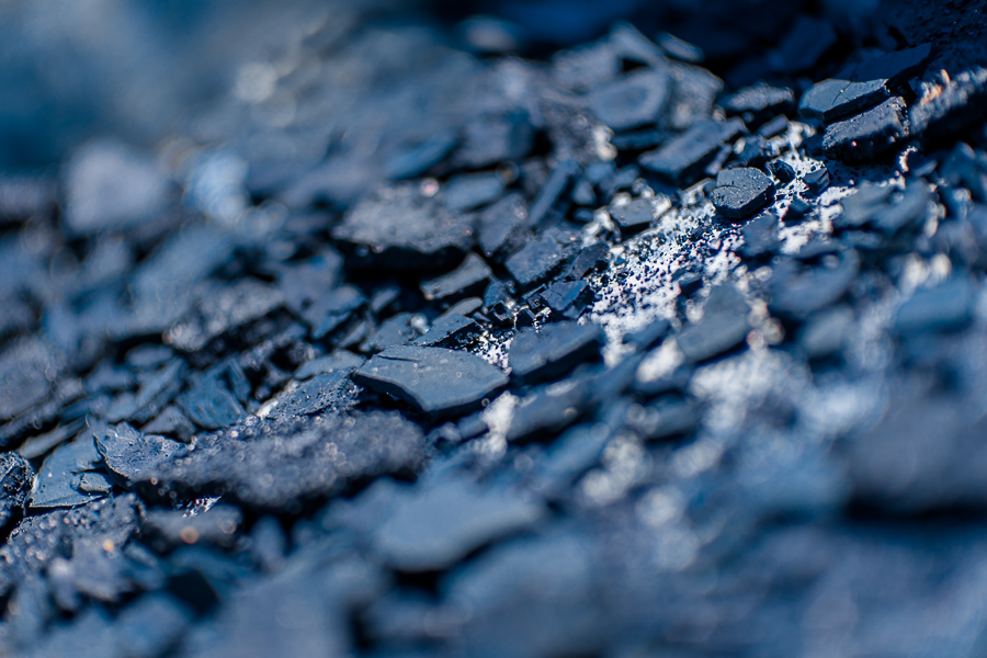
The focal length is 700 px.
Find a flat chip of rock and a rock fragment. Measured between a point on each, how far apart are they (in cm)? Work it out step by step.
Flat chip of rock: at (294, 457), depth ≈ 9.7 cm
Rock fragment: at (449, 524), depth ≈ 8.2 cm
Offset across the image ≈ 2.3 cm
Depth offset = 9.7 − 8.2 = 1.5 cm
Straight-line distance = √(offset across the image² + depth offset²) = √(2.3² + 1.5²) = 2.7 cm
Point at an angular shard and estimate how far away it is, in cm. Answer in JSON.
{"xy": [432, 377], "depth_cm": 10.5}
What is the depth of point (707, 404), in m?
0.091
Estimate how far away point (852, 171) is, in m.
0.114
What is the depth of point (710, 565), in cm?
7.9
